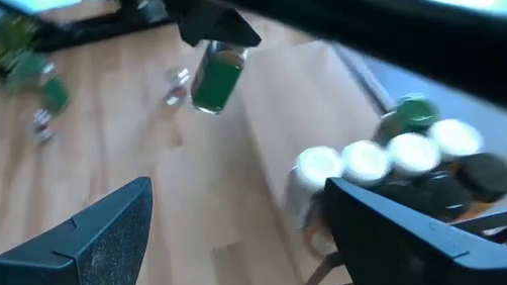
Input: Of the white lid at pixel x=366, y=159 and the white-lidded jar at pixel x=458, y=138, which one is closer to the gripper's fingertips?
Output: the white lid
Input: Gripper needs clearance from the green-lidded spice jar at pixel x=412, y=116. Right or left?
Output: left
Input: Within the camera frame, is the white lid situated up or down from the green-lidded spice jar at pixel x=412, y=116?
Output: down
